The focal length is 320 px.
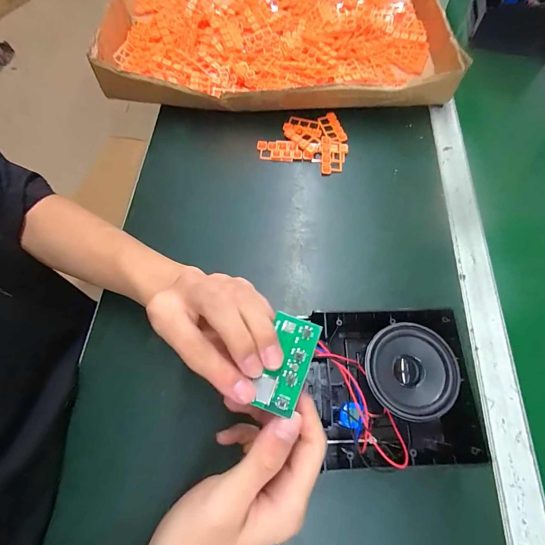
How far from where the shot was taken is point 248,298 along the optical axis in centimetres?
19.7

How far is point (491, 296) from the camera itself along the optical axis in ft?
1.136

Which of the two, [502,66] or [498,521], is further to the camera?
[502,66]

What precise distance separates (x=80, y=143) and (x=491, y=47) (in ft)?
8.040

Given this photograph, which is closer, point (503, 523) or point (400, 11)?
point (503, 523)

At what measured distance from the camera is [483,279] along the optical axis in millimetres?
355

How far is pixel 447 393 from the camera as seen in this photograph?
0.820 ft

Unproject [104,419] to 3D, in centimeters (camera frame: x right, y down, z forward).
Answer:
(-15.3, 13.5, 32.2)

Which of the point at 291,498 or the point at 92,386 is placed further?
the point at 92,386

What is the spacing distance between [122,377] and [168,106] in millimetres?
349

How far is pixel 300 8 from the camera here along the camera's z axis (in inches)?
21.15

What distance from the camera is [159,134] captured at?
1.505 ft

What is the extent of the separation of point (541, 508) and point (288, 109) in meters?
0.516

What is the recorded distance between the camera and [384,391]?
0.255 metres

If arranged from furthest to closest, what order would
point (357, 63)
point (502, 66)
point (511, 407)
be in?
point (502, 66), point (357, 63), point (511, 407)

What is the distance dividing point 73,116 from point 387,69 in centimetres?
241.8

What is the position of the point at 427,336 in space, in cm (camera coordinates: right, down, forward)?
(13.4, 5.4, 26.8)

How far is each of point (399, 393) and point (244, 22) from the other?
57.4 centimetres

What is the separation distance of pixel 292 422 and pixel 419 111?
46.7 centimetres

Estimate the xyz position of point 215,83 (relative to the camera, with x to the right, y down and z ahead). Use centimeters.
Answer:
(-7.7, -27.0, 46.0)

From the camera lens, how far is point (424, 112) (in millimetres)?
448

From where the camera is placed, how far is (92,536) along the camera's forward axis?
27.9 centimetres

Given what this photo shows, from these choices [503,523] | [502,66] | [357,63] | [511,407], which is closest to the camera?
[503,523]
